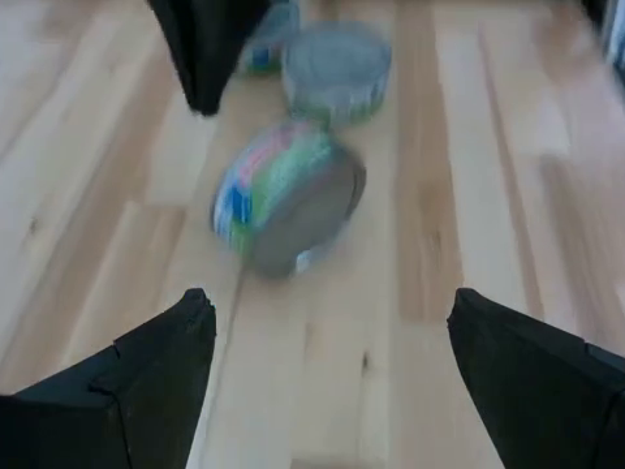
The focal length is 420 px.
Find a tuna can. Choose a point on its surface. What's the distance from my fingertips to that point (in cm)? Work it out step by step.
Where the fingertips would meet: pixel (331, 311), depth ≈ 11.0 cm
Tuna can: pixel (291, 190), depth ≈ 20.4 cm
Ahead = object depth − fingertip depth = 20.4 − 11.0 = 9.4 cm
Right of the fingertips ≈ -1.1 cm
Down from the fingertips ≈ -4.2 cm
Total distance = √(ahead² + right² + down²) = √(9.4² + (-1.1)² + (-4.2)²) = 10.4 cm
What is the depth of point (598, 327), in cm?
23.4
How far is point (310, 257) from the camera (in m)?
0.26
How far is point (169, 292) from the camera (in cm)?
25.5
